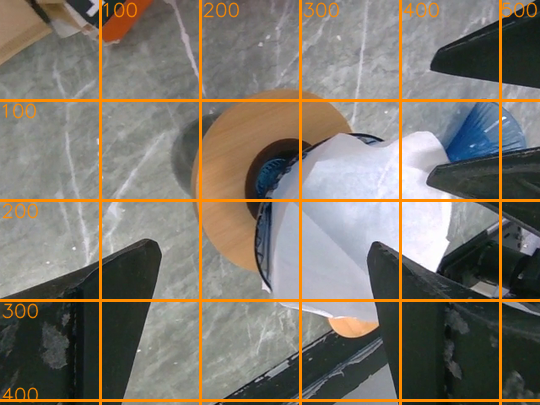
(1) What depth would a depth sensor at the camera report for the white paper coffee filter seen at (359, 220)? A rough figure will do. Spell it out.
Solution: one hundred fifty-one millimetres
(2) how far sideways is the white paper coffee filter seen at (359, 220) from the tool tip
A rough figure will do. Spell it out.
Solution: right by forty millimetres
